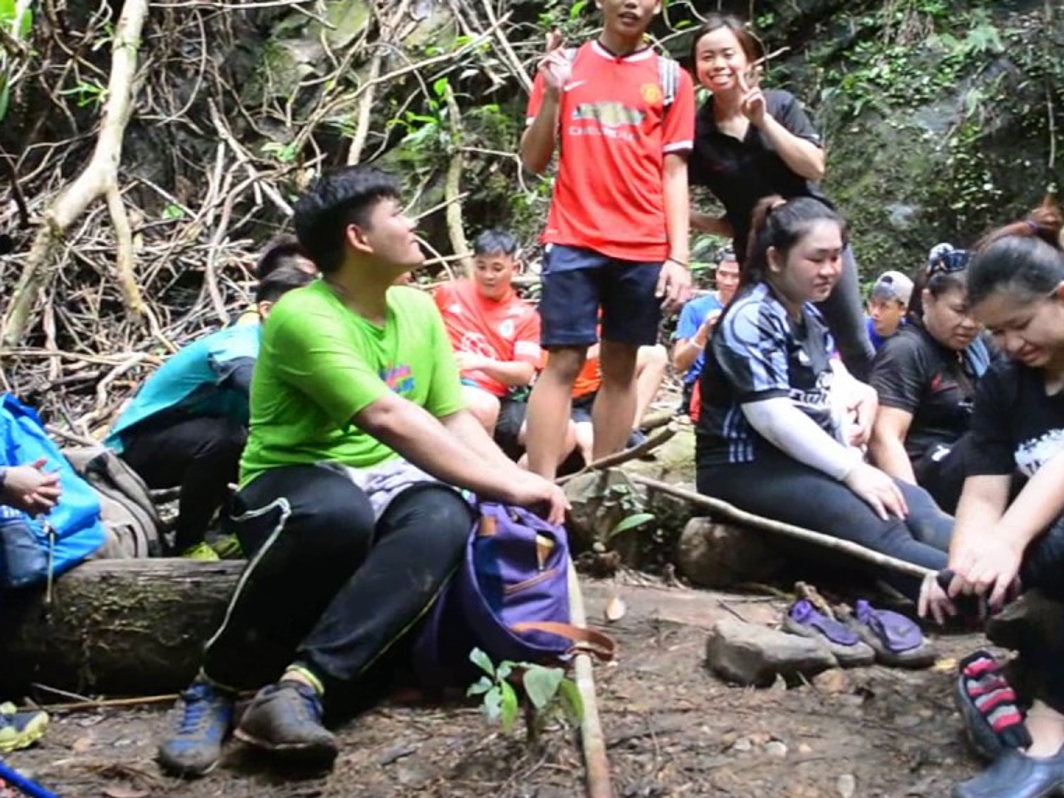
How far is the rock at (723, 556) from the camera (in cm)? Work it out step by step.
Edges: (677, 540), (780, 571)
Physical size ≈ 35.4 cm
Apparent size = √((780 − 677)² + (571 − 540)²) = 108 px
Focal length ≈ 1370 px
Distance = focal length × physical size / apparent size = 1370 × 35.4 / 108 = 449.1 cm
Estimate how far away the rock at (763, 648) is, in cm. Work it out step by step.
Edges: (707, 637), (837, 666)
Physical size ≈ 35.5 cm
Apparent size = √((837 − 707)² + (666 − 637)²) = 133 px
Distance = focal length × physical size / apparent size = 1370 × 35.5 / 133 = 365.7 cm
